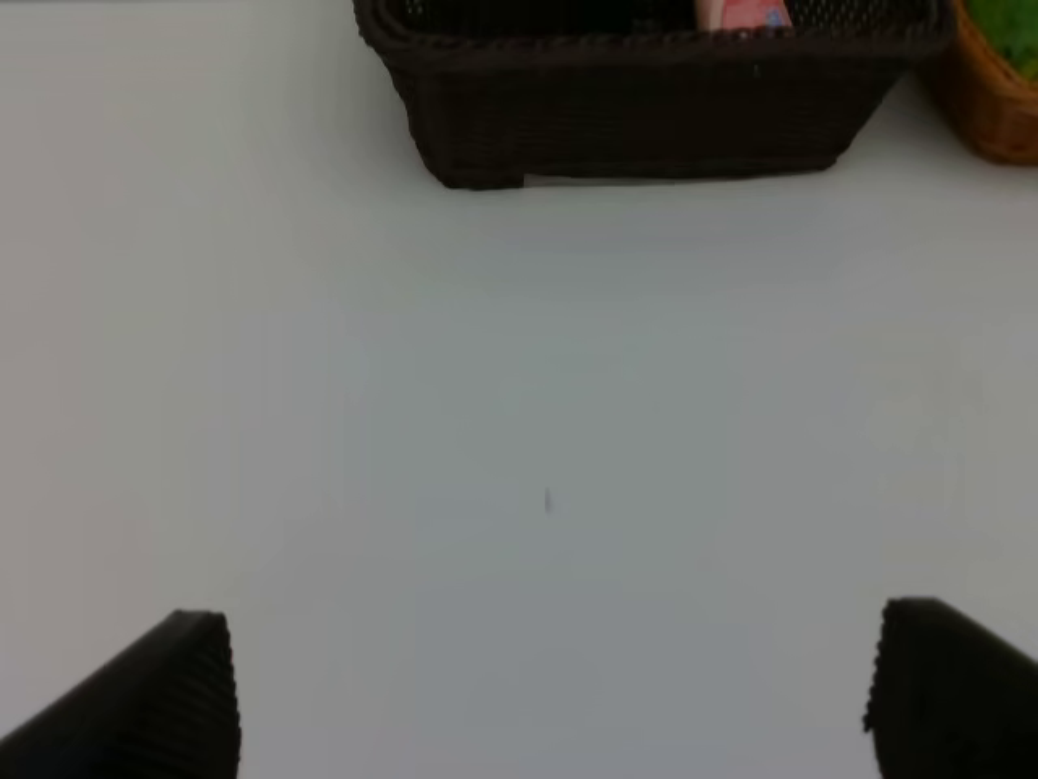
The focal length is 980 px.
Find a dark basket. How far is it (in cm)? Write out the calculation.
Position in the image: (516, 90)
Edge pixels: (401, 94), (884, 94)
Size in pixels = 884 - 401 = 483 px
Actual size ~ 24.2 cm
Distance from the camera = focal length * actual size / size in pixels = 980 * 24.2 / 483 = 49.1 cm
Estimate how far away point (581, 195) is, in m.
0.538
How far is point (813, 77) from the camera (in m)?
0.480
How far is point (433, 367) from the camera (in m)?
0.462
